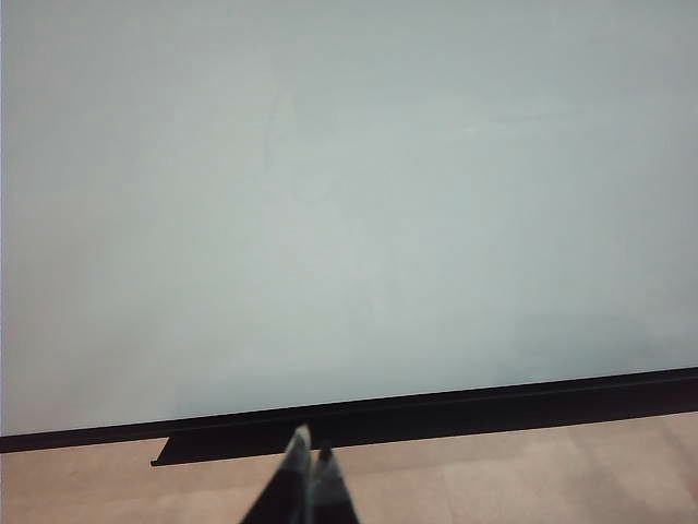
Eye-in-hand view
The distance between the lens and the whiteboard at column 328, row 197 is 39.6 cm.
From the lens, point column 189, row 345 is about 45.3 cm away.
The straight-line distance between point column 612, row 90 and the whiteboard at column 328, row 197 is 22.6 cm.
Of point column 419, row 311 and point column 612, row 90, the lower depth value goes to point column 612, row 90.
